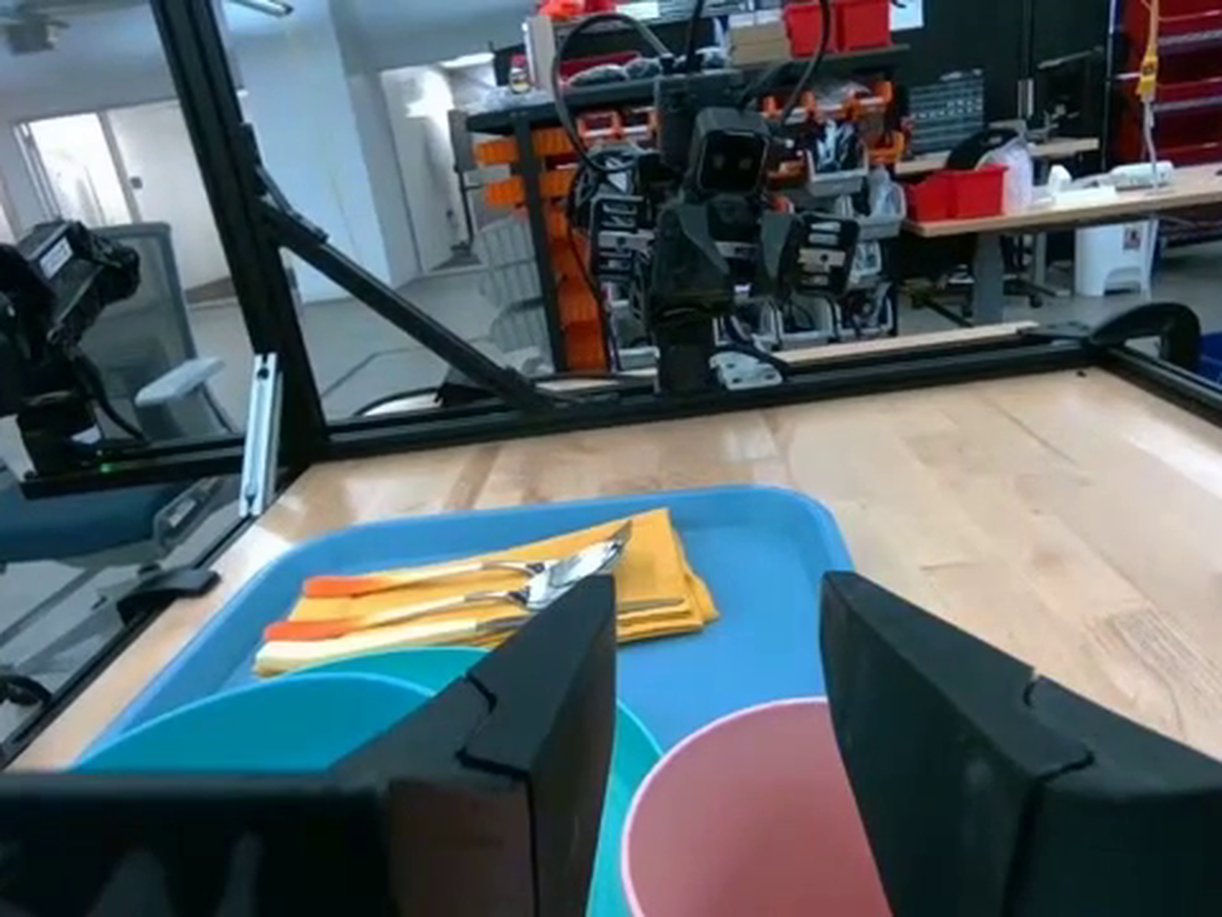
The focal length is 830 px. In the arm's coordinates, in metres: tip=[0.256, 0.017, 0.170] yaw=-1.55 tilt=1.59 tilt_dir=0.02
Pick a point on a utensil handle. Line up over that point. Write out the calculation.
Utensil handle: at (288, 627)
Going straight down, the gripper lands: below the picture
Gap right in the picture ≈ -0.218 m
Gap up in the picture ≈ 0.282 m
Picture right, in the arm's axes = (cos(yaw), sin(yaw)) = (cos(-1.55), sin(-1.55)) = (0.021, -1.000)
Picture up, in the arm's axes = (-sin(yaw), cos(yaw)) = (1.000, 0.021)
Move = gap right · picture right + gap up · picture up = -0.218 · (0.021, -1.000) + 0.282 · (1.000, 0.021) = (0.277, 0.224) m
Target = tip + move = (0.256, 0.017) + (0.277, 0.224) = (0.533, 0.241) m
Distance to move = √(0.277² + 0.224²) = 0.356 m
Lined up before the move (within 0.02 m)? 0.356 ≥ 0.02, so no
